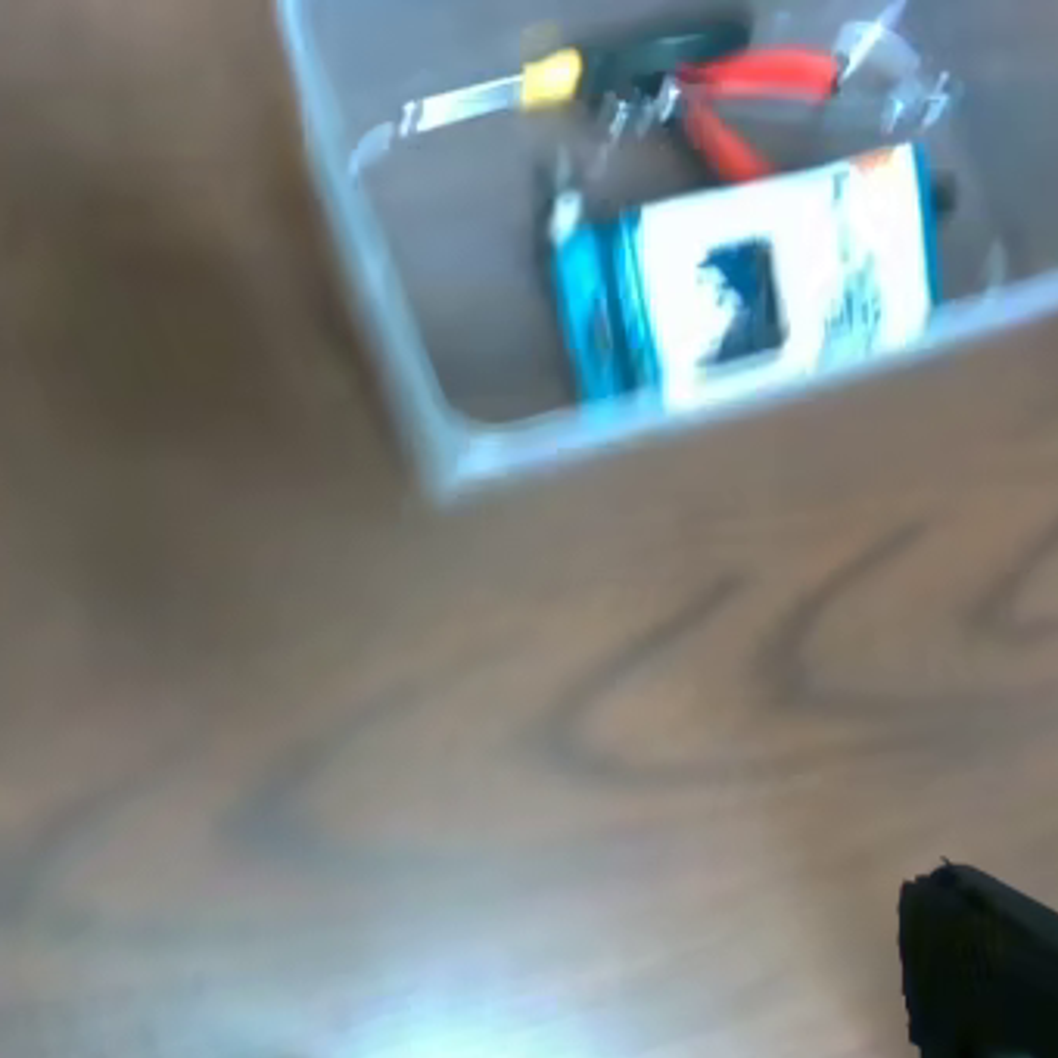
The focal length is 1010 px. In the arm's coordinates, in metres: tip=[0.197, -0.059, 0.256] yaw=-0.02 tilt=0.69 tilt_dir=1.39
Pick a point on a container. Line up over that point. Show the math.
Container: pixel (440, 440)
Spot straight below the gripper: (304, 823)
Offset right in the picture ≈ 0.034 m
Offset up in the picture ≈ 0.115 m
Picture right, in the arm's axes = (cos(yaw), sin(yaw)) = (cos(-0.02), sin(-0.02)) = (1.000, -0.020)
Picture up, in the arm's axes = (-sin(yaw), cos(yaw)) = (0.020, 1.000)
Move = offset right × picture right + offset up × picture up = 0.034 × (1.000, -0.020) + 0.115 × (0.020, 1.000) = (0.036, 0.114) m
Target = tip + move = (0.197, -0.059) + (0.036, 0.114) = (0.233, 0.055) m
Length of the move = √(0.036² + 0.114²) = 0.120 m
Lined up before moving (within 0.02 m)? 0.120 ≥ 0.02, so no
